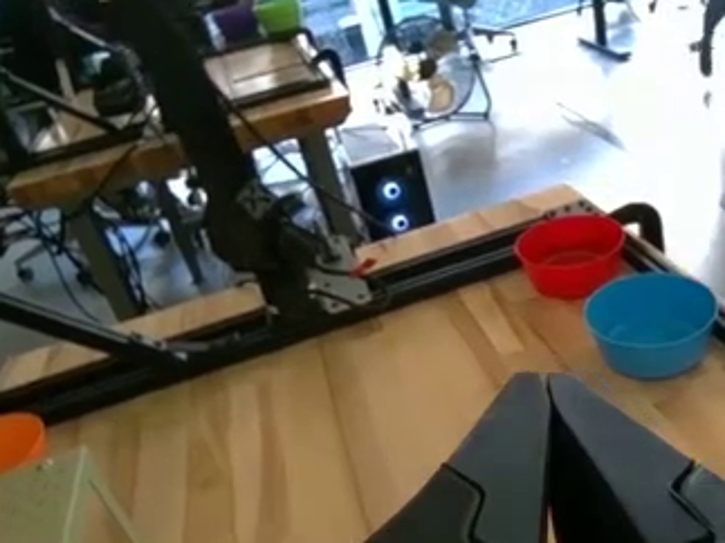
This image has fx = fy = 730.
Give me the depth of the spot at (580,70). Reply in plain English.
It's 14.7 ft away.
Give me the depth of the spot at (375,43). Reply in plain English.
It's 15.4 ft away.
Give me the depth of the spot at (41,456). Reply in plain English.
It's 2.4 ft away.
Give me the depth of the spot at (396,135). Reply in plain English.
It's 8.7 ft away.
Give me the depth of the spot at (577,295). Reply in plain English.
It's 2.5 ft away.
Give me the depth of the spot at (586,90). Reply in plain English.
It's 13.7 ft away.
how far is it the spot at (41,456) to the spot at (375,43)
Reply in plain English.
Approximately 14.1 ft.
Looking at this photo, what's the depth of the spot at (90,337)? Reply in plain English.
The camera is 2.6 ft from the spot at (90,337).
